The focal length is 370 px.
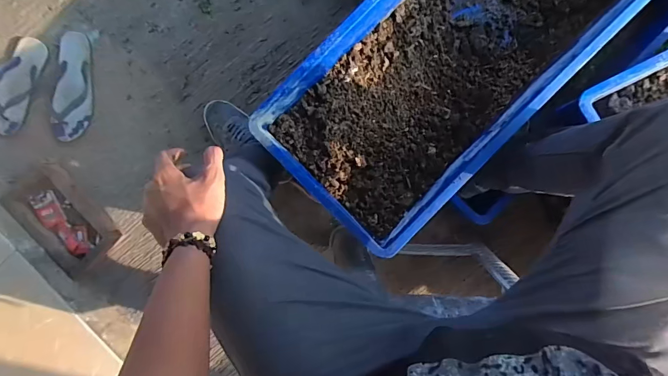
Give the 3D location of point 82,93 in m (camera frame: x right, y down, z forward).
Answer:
(-0.647, -0.243, 0.948)

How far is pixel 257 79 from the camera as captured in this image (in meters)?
0.925

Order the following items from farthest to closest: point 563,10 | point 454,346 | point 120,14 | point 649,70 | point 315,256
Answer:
point 120,14, point 563,10, point 649,70, point 315,256, point 454,346

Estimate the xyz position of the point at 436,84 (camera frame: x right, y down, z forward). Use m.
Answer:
(0.204, -0.205, 0.731)

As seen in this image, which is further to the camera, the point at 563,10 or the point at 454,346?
the point at 563,10

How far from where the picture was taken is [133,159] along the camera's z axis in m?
0.962

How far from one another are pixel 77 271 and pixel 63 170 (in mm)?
257

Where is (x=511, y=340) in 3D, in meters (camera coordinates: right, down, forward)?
(0.168, 0.144, 0.350)

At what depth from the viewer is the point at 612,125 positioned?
0.491 meters

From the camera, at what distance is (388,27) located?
28.63 inches

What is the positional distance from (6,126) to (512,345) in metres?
1.196

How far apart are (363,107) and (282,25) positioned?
382 mm

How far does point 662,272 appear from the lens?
1.139ft

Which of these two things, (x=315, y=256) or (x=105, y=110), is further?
(x=105, y=110)

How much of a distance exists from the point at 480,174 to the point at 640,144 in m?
0.347

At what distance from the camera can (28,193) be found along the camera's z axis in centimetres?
91.2

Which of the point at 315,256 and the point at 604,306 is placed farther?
the point at 315,256

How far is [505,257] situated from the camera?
3.073 ft

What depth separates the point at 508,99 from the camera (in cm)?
74.0

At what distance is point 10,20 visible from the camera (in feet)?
3.094

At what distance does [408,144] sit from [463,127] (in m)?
0.123

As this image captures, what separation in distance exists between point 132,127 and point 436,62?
0.768 metres

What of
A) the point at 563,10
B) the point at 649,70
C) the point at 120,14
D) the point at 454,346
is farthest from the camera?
the point at 120,14
